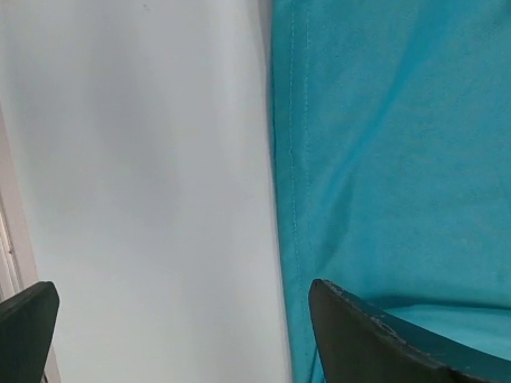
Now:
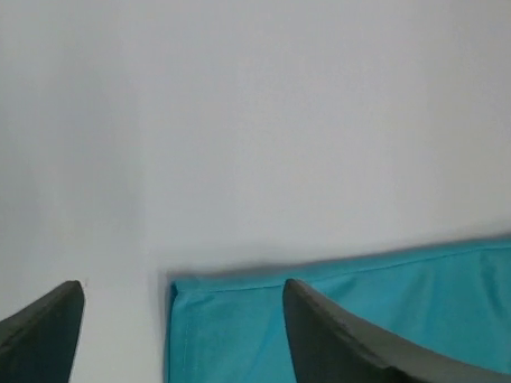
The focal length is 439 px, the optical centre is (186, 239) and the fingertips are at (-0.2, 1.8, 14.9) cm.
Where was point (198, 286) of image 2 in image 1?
out of view
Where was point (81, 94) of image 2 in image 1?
out of view
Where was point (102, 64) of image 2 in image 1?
out of view
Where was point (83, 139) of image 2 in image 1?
out of view
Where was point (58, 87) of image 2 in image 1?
out of view
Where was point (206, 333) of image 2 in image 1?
[319, 41]
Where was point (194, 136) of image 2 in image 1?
out of view
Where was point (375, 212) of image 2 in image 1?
out of view
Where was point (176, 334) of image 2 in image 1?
[279, 45]
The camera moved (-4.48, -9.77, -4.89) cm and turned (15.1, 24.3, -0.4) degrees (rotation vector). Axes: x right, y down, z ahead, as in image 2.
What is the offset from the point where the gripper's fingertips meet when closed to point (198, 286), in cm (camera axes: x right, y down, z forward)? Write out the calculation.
Match in image 1: out of view, so can't triangulate
Depth ~ 28.7 cm
Right of the camera = (x - centre x) * depth / focal length = (198 - 186) * 28.7 / 439 = 0.8 cm
Down from the camera = (y - centre y) * depth / focal length = (286 - 239) * 28.7 / 439 = 3.1 cm
Offset = (right, down, depth) - fingertips = (0.8, 3.1, 28.7) - (-0.2, 1.8, 14.9) = (1.0, 1.3, 13.8) cm
Between the fingers? no
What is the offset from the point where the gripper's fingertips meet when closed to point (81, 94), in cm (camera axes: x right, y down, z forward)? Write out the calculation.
Match in image 1: out of view, so can't triangulate
Depth ~ 26.0 cm
Right of the camera = (x - centre x) * depth / focal length = (81 - 186) * 26.0 / 439 = -6.2 cm
Down from the camera = (y - centre y) * depth / focal length = (94 - 239) * 26.0 / 439 = -8.6 cm
Offset = (right, down, depth) - fingertips = (-6.2, -8.6, 26.0) - (-0.2, 1.8, 14.9) = (-6.0, -10.4, 11.1) cm
Between the fingers? no
